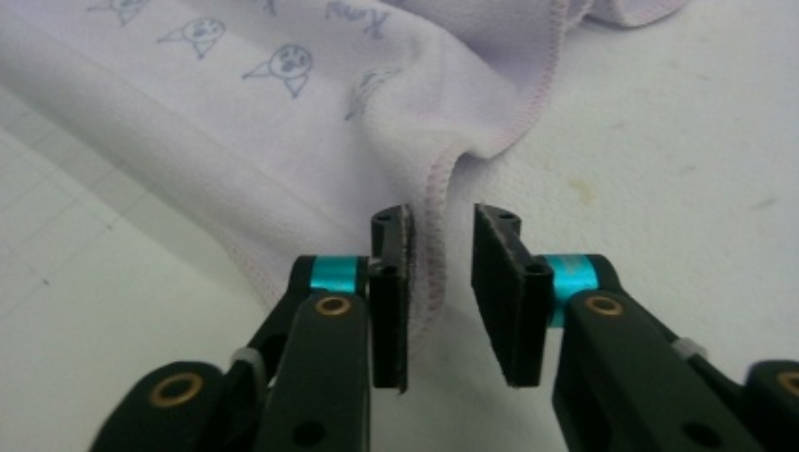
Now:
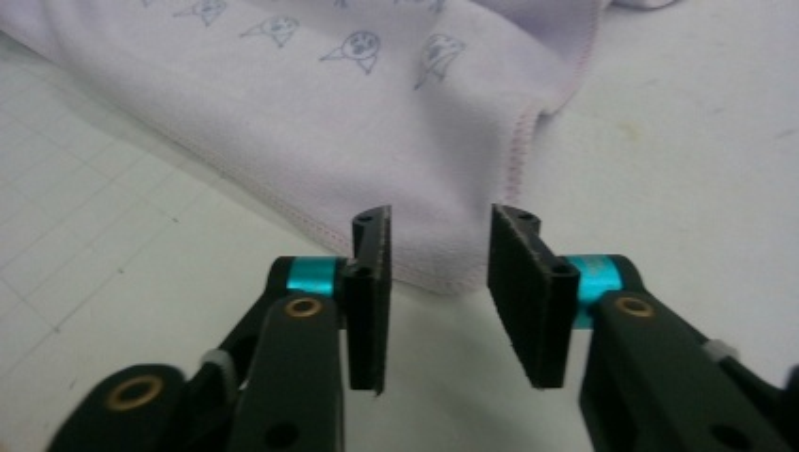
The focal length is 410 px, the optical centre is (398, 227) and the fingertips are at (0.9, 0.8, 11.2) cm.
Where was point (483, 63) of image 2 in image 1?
[415, 94]
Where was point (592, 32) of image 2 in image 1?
[552, 62]
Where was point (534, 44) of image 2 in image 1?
[485, 71]
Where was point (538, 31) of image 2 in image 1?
[491, 55]
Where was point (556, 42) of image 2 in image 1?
[512, 70]
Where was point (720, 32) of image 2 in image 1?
[708, 63]
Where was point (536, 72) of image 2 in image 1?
[479, 107]
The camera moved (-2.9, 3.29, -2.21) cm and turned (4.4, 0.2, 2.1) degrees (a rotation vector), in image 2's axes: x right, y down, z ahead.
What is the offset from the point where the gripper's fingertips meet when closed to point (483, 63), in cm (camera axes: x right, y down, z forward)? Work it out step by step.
Same point in image 1: (415, 94)
Lens distortion: small
Corrected for the turn = (415, 94) rotated by (-4.4, -0.2, -2.1) degrees = (409, 128)
Disparity in x = 409 - 483 = -74 px
Pixels from centre = 409 - 398 = 11 px
Depth = (focal length * move right - pixels from centre * move ahead) / disparity = (410 * (-2.9) - 11 * (-2.21)) / (-74) = (-1189 - (-24.31)) / (-74) = -1164.69 / (-74) = 15.7 cm
Right of the camera = (x - centre x) * depth / focal length = (483 - 398) * 15.7 / 410 = 3.3 cm
Down from the camera = (y - centre y) * depth / focal length = (63 - 227) * 15.7 / 410 = -6.3 cm
Offset = (right, down, depth) - fingertips = (3.3, -6.3, 15.7) - (0.9, 0.8, 11.2) = (2.4, -7.1, 4.5) cm
Would closing now pinch that exact spot? no
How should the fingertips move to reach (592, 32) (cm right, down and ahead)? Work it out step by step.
Same point in image 1: (552, 62)
Lens distortion: small
Corrected for the turn = (552, 62) rotated by (-4.4, -0.2, -2.1) degrees = (541, 92)
Disparity in y = 92 - 32 = 60 px
Pixels from centre = 92 - 227 = -135 px
Depth = (focal length * move down - pixels from centre * move ahead) / disparity = (410 * 3.29 - (-135) * (-2.21)) / 60 = (1348.9 - 298.35) / 60 = 1050.55 / 60 = 17.5 cm
Right of the camera = (x - centre x) * depth / focal length = (592 - 398) * 17.5 / 410 = 8.3 cm
Down from the camera = (y - centre y) * depth / focal length = (32 - 227) * 17.5 / 410 = -8.3 cm
Offset = (right, down, depth) - fingertips = (8.3, -8.3, 17.5) - (0.9, 0.8, 11.2) = (7.4, -9.1, 6.3) cm
Would closing now pinch that exact spot? no
